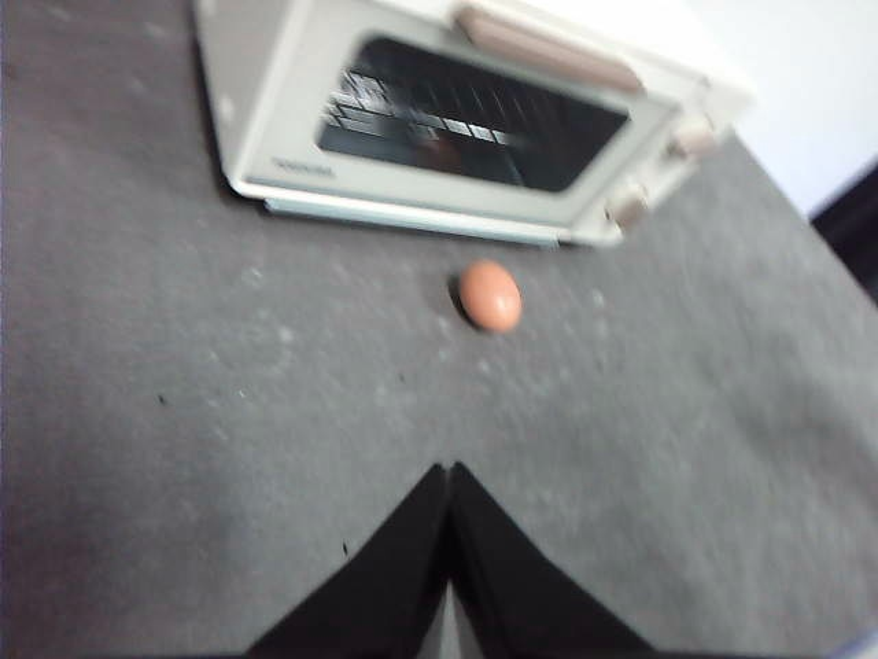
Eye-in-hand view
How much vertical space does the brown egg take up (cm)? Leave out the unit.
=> 3.6
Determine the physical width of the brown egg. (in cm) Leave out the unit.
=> 4.4
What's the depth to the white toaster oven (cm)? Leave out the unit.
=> 44.1
